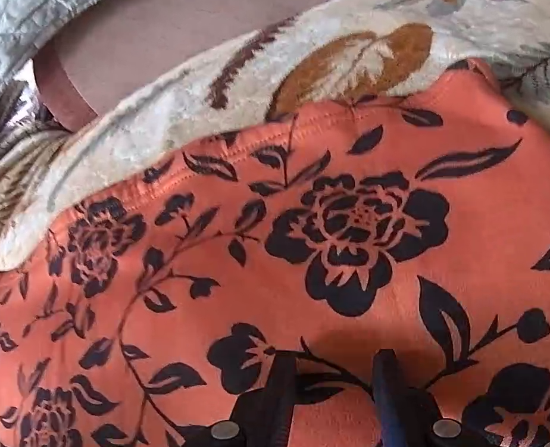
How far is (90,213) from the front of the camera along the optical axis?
0.242m

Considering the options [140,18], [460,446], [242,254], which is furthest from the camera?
[140,18]

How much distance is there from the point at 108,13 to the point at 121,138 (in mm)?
220

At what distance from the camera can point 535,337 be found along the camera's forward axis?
0.088 m

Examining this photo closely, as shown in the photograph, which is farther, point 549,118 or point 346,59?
point 346,59

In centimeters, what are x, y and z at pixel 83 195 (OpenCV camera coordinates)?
(-19.4, -3.2, 33.3)

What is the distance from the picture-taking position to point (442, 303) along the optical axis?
11.5 cm

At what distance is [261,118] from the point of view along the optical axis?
0.890ft

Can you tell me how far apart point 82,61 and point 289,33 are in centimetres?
32.2

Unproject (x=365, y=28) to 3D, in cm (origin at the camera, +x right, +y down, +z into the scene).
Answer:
(7.7, -18.5, 30.2)

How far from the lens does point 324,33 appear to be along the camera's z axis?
1.069ft

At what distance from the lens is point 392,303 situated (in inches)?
4.92

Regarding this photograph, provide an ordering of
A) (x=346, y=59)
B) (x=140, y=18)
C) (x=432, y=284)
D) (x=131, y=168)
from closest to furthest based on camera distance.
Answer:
(x=432, y=284) → (x=346, y=59) → (x=131, y=168) → (x=140, y=18)

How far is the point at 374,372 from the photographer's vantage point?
0.344 feet

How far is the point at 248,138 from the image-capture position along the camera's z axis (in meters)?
0.217

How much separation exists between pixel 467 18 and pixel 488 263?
0.262 meters

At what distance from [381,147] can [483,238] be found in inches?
3.08

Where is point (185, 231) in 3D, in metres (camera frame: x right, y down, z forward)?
(-0.050, 0.004, 0.200)

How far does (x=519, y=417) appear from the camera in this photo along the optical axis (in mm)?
78

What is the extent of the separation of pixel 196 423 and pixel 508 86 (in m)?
0.254

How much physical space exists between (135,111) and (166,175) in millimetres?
222

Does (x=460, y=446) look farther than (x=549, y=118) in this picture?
No
